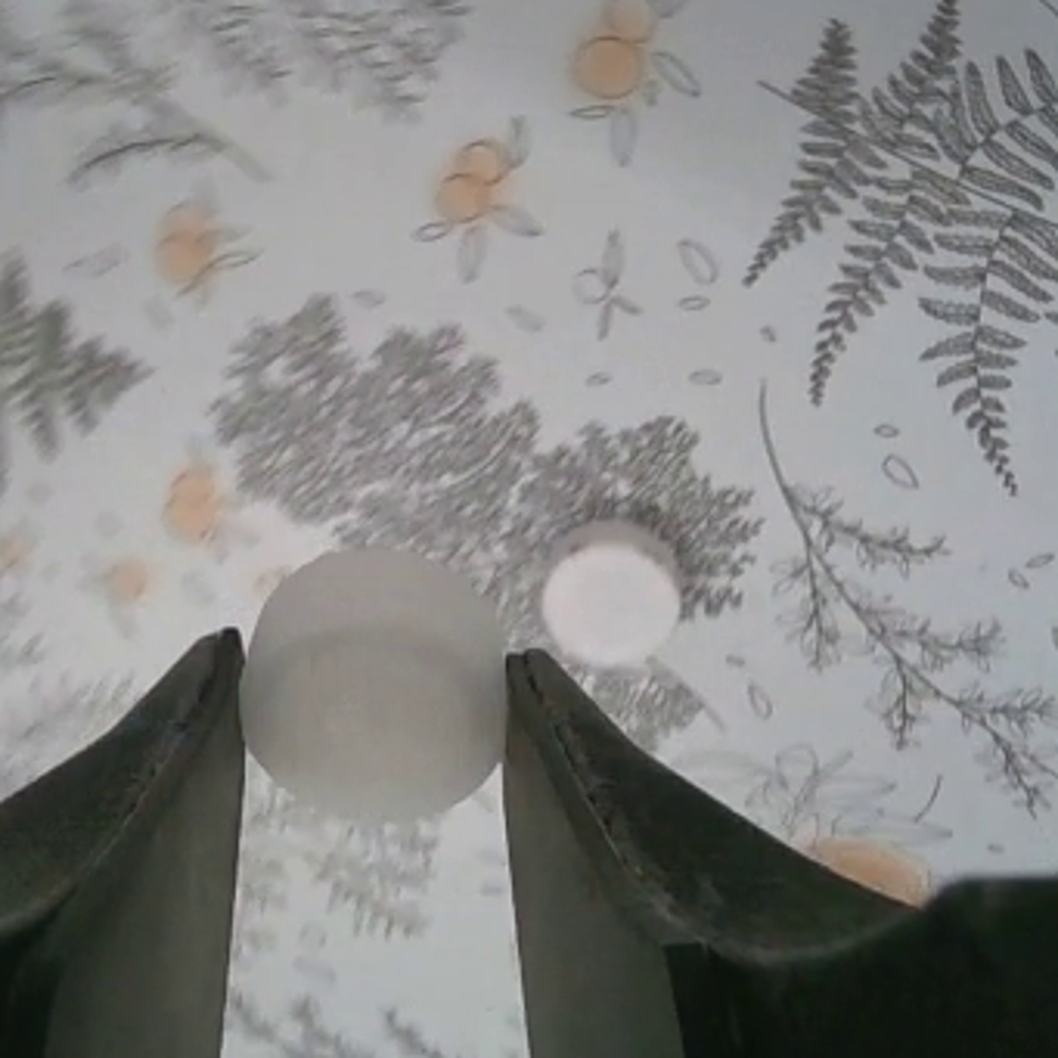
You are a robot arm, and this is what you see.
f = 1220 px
[request] What's the minimum gripper opening that fits around the small white bottle cap at pixel (609, 591)?
[reply] about 2.8 centimeters
[request] Which of the small round white plastic cap at pixel (373, 699) and the small white bottle cap at pixel (609, 591) is the camera farther from?
[reply] the small white bottle cap
[request] Checking: how far is the small white bottle cap at pixel (609, 591) from the small round white plastic cap at pixel (373, 699)?
[reply] about 13.0 centimeters
